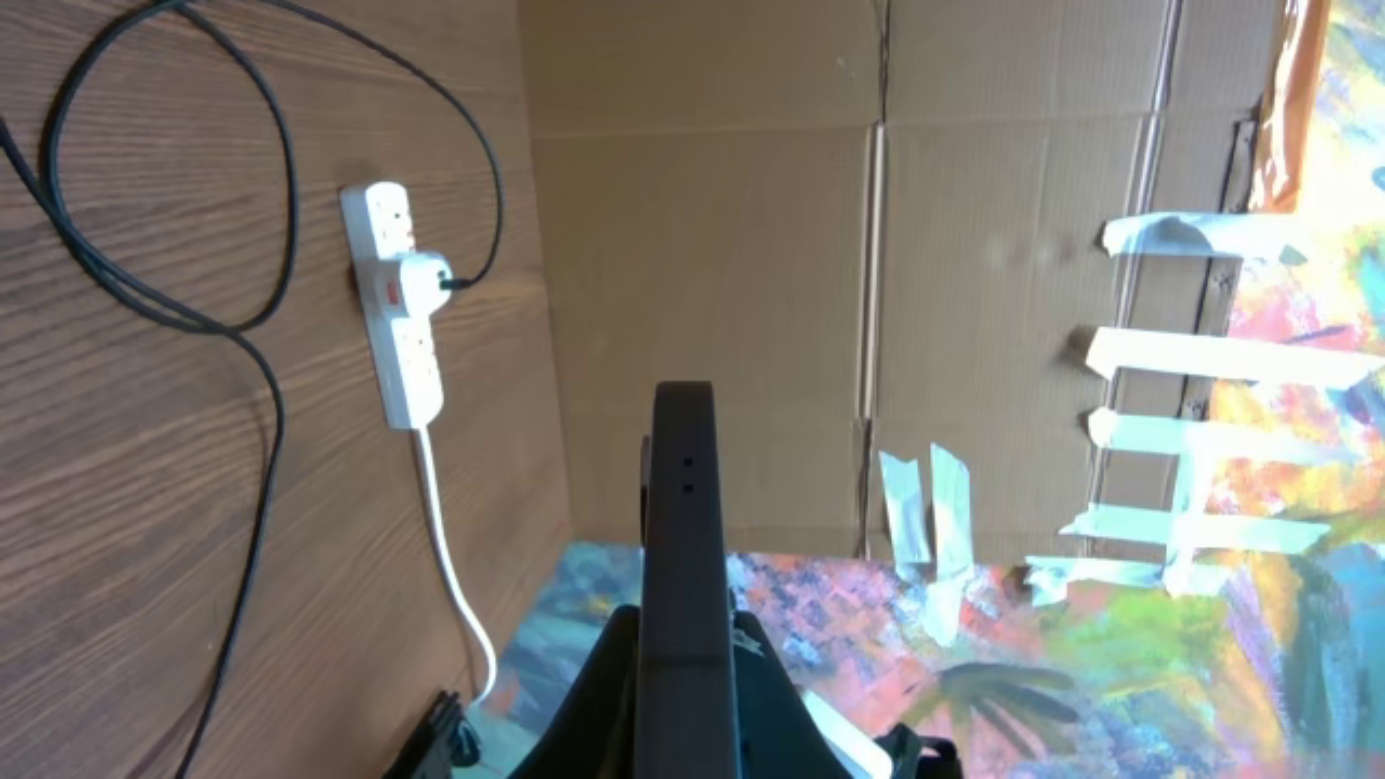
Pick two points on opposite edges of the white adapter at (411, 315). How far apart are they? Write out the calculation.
Real size: about 20.2 cm
Endpoints: (384, 182), (433, 415)
Size in pixels = sqrt((433 - 384)^2 + (415 - 182)^2) = 238 px
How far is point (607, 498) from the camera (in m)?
1.076
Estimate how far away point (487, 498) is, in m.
0.801
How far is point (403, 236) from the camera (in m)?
0.586
